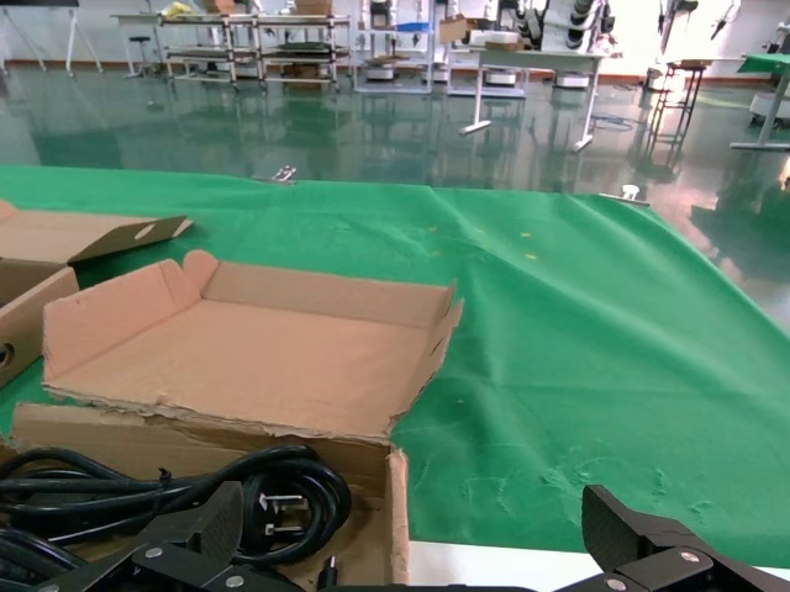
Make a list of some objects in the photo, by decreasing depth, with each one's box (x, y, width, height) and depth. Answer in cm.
1. metal shelf rack: [159, 15, 192, 75]; 476.6 cm
2. metal shelf rack: [351, 0, 85, 95]; 448.7 cm
3. metal shelf rack: [446, 43, 84, 56]; 435.2 cm
4. black stool: [654, 59, 57, 75]; 342.5 cm
5. open cardboard box: [438, 14, 31, 29]; 298.6 cm
6. white folding table: [459, 49, 146, 103]; 296.7 cm
7. open cardboard box: [0, 201, 190, 186]; 43.8 cm
8. green tablecloth: [0, 168, 790, 398]; 40.3 cm
9. open cardboard box: [14, 252, 448, 334]; 34.0 cm
10. black power cable: [0, 445, 351, 133]; 25.0 cm

